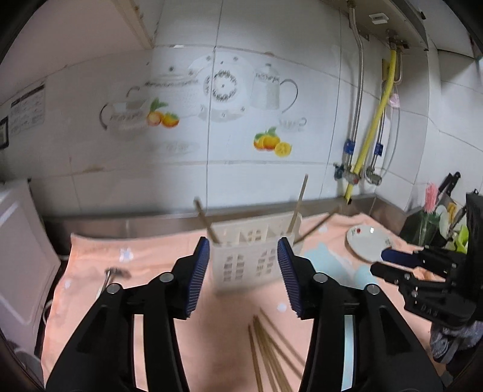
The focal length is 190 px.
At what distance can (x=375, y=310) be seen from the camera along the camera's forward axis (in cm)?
4.9

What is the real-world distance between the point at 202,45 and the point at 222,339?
542 millimetres

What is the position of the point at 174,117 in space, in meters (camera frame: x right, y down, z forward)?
(-0.133, -0.150, 0.321)

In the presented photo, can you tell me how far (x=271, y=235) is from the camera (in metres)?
0.381

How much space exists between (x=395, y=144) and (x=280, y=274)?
1.908 feet

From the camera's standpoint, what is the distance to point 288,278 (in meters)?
0.092

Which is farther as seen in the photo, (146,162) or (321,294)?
(146,162)

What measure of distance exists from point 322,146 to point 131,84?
473 millimetres

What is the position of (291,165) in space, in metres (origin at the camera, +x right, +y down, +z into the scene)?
(0.122, -0.073, 0.451)

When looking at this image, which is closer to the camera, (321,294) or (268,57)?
(321,294)

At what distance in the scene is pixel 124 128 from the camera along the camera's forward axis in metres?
0.295

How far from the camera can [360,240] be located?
0.505m

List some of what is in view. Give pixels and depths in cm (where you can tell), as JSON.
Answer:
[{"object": "white slotted plastic caddy", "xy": [247, 259], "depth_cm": 30.6}, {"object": "knife rack", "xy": [447, 211]}, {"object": "peach towel", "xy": [151, 250], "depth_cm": 38.1}, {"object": "yellow hose", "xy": [375, 120], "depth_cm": 39.8}]

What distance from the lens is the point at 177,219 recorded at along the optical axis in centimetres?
38.9

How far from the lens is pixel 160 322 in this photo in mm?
50

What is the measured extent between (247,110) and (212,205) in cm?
22.9

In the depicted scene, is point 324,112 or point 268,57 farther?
point 324,112

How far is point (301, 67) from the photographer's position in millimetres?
342
